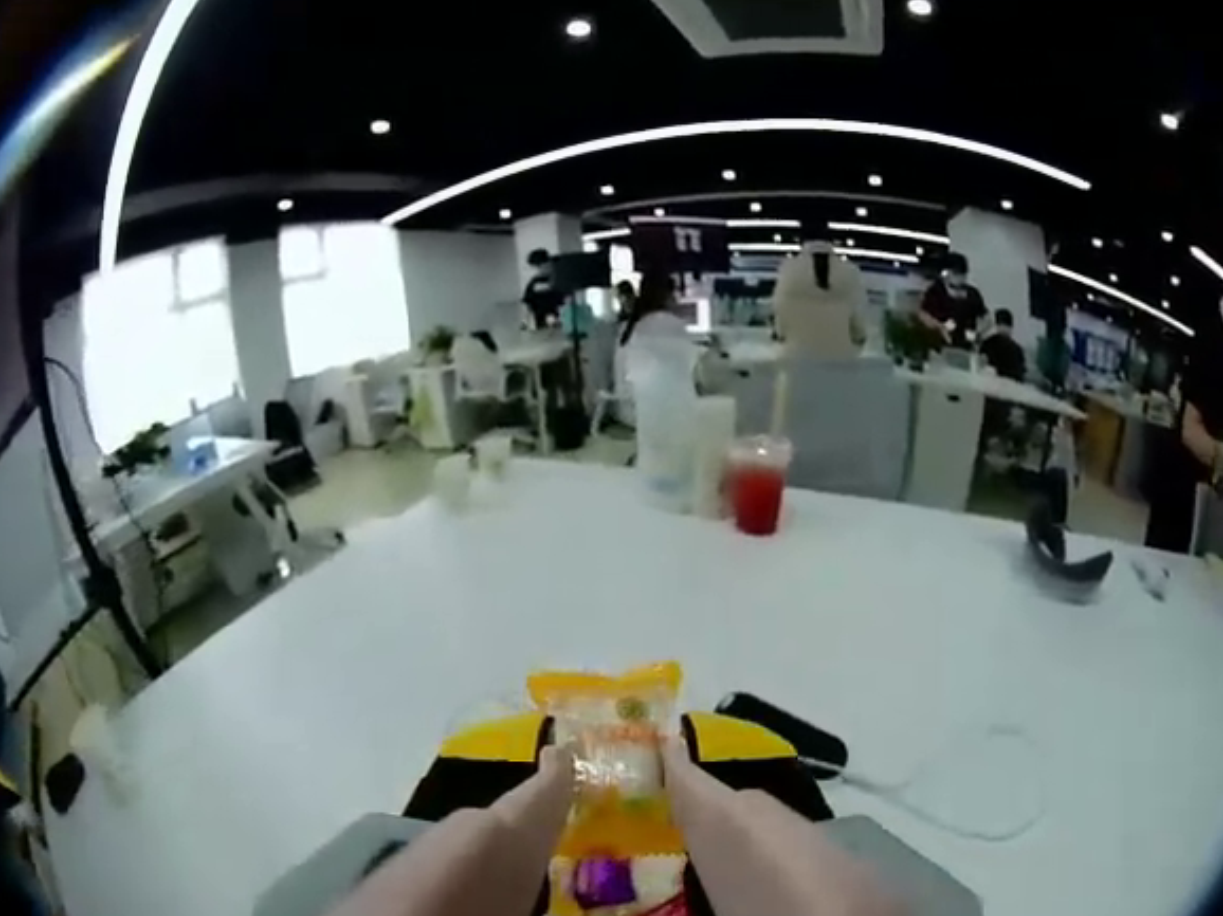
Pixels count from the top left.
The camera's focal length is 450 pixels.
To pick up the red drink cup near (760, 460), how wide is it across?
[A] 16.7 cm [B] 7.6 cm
B
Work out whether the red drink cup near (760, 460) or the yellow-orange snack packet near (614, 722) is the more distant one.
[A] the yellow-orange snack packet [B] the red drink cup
B
